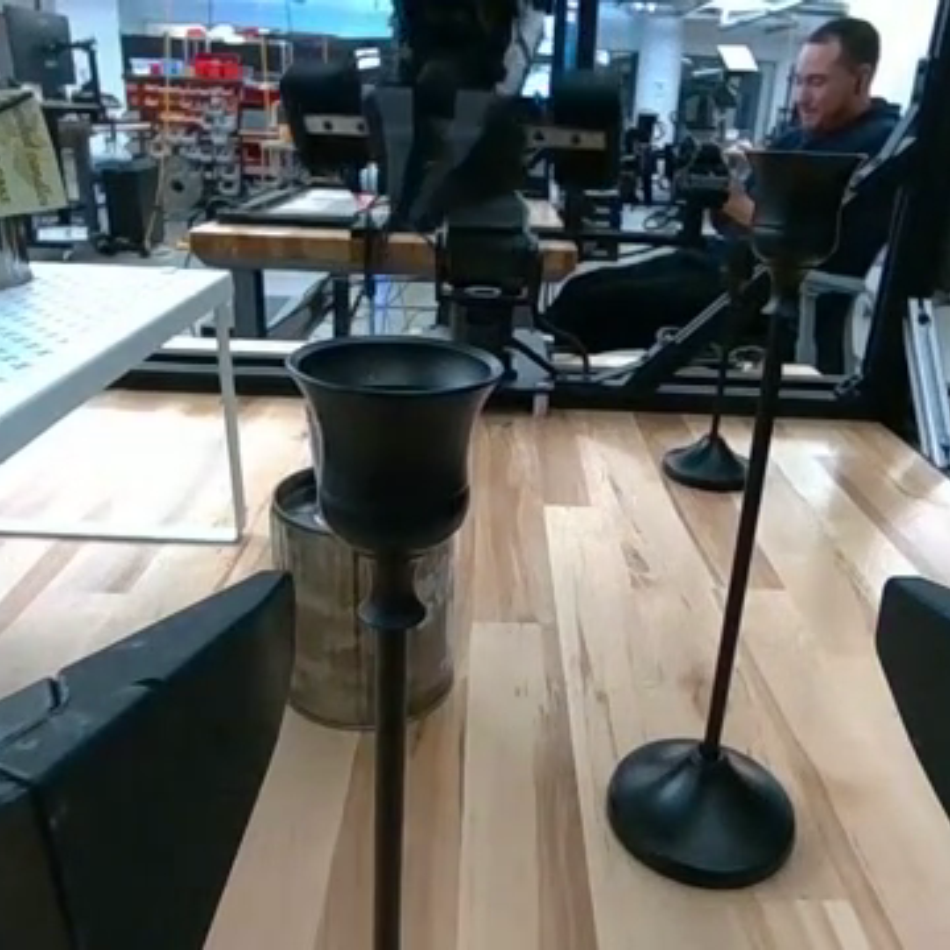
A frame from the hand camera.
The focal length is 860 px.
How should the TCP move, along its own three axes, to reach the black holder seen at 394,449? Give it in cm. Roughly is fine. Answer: 3 cm to the left, 2 cm up and 2 cm forward
